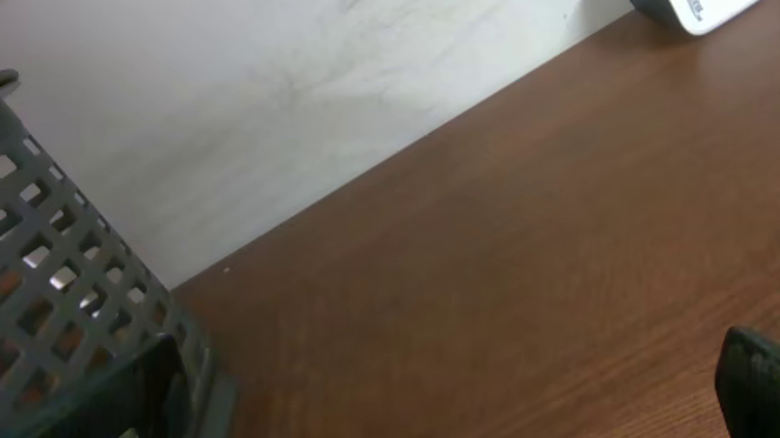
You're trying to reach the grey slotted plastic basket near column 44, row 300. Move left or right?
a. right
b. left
b.
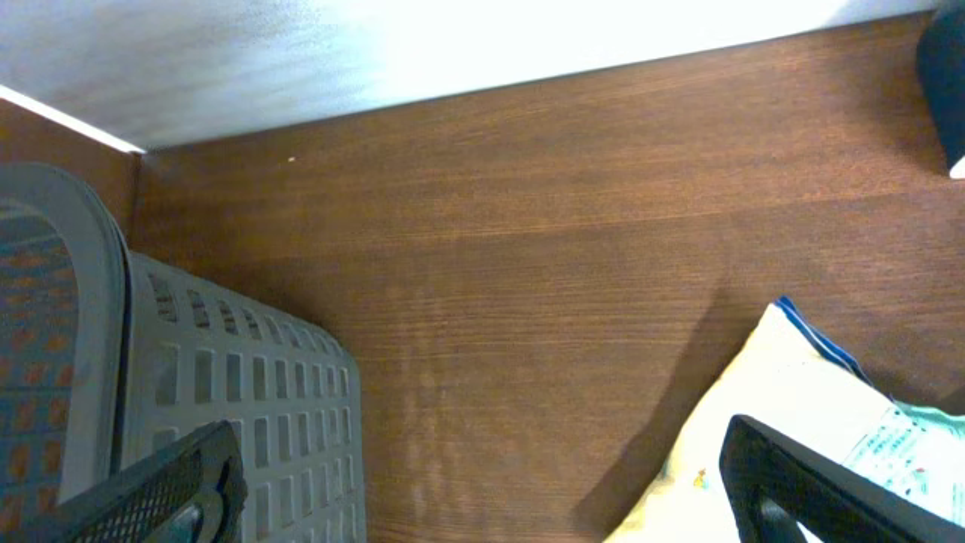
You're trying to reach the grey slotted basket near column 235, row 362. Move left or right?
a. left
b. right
a.
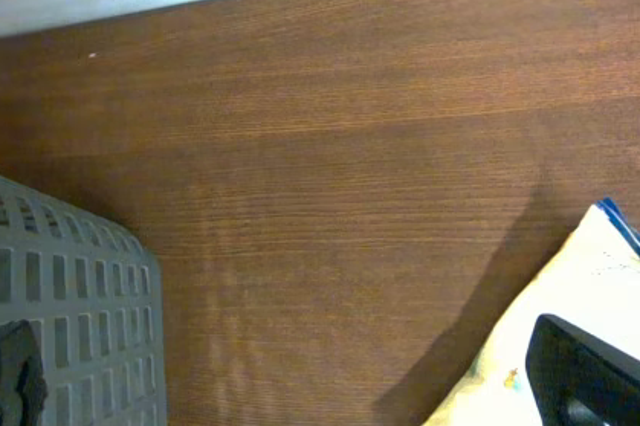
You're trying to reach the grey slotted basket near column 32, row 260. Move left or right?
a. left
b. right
a.
